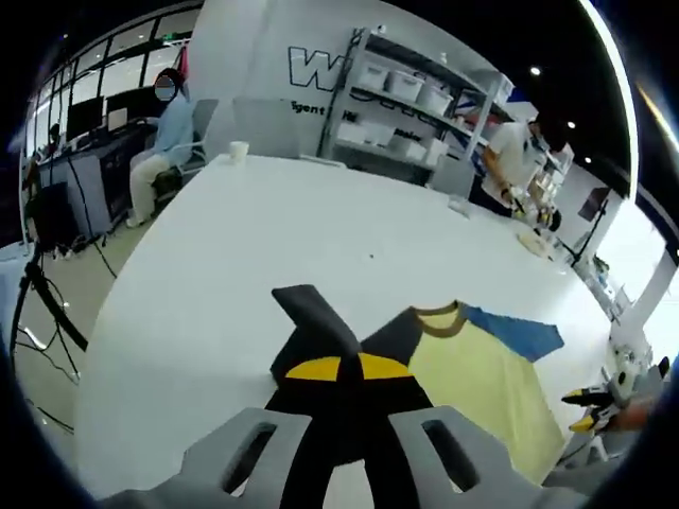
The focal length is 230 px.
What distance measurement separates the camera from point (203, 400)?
0.173 metres

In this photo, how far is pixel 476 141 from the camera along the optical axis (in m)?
1.934

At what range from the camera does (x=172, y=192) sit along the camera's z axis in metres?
1.455

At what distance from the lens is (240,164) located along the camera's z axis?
67.6 centimetres

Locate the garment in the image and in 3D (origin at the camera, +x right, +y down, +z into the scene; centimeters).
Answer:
[479, 372], at (22.2, 19.5, 28.4)

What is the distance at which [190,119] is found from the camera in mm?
1217

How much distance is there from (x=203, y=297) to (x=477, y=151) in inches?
144.00

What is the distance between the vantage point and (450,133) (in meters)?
2.457

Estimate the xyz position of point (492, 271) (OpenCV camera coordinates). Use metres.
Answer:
(0.451, 0.054, 0.575)

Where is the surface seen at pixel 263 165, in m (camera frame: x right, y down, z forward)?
(-0.292, -0.320, 0.739)

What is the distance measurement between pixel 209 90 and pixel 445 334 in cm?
256.1

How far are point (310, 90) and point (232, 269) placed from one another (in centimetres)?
238.9

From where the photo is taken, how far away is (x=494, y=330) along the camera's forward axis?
37.3 cm

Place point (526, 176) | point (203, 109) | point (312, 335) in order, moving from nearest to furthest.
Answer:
point (312, 335) < point (526, 176) < point (203, 109)

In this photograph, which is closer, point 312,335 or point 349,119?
point 312,335

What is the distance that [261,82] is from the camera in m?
1.709

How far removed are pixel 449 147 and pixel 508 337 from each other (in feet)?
8.002

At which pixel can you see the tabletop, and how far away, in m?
(211, 245), 0.364 m

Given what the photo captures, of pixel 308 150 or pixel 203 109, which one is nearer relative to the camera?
pixel 203 109
